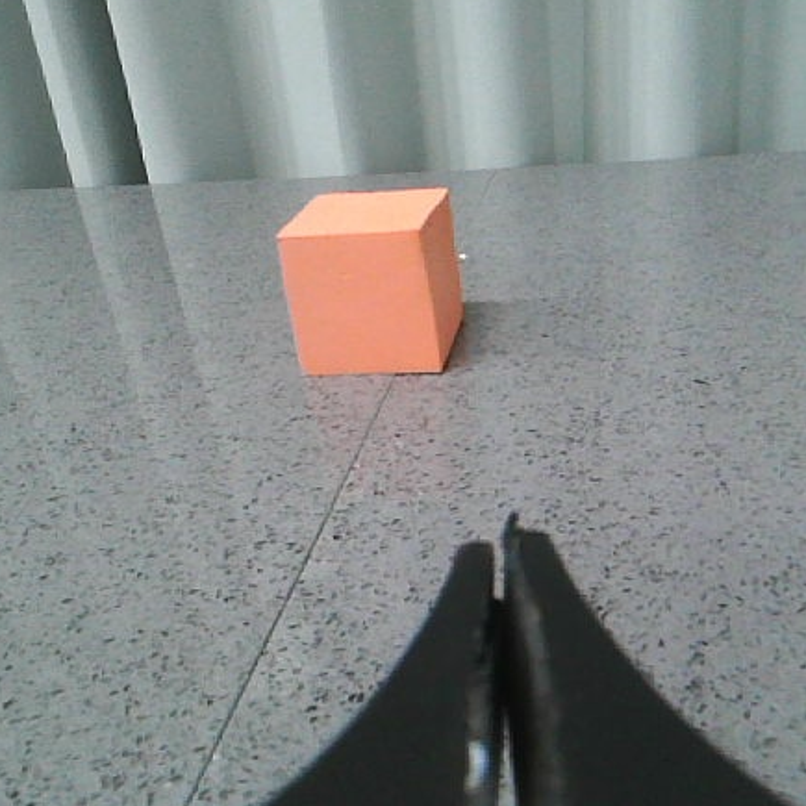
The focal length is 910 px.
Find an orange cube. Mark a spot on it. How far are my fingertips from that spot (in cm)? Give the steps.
Where the fingertips would meet: pixel (512, 605), depth ≈ 11.7 cm
Orange cube: pixel (369, 260), depth ≈ 35.9 cm
Forward = object depth - fingertip depth = 35.9 - 11.7 = 24.2 cm
Right of the fingertips ≈ -5.0 cm
Down from the fingertips ≈ -6.9 cm
Total distance = sqrt(forward^2 + right^2 + down^2) = sqrt(24.2^2 + (-5.0)^2 + (-6.9)^2) = 25.7 cm
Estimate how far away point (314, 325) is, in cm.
37.4
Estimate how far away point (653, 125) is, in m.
0.672
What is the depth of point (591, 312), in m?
0.421
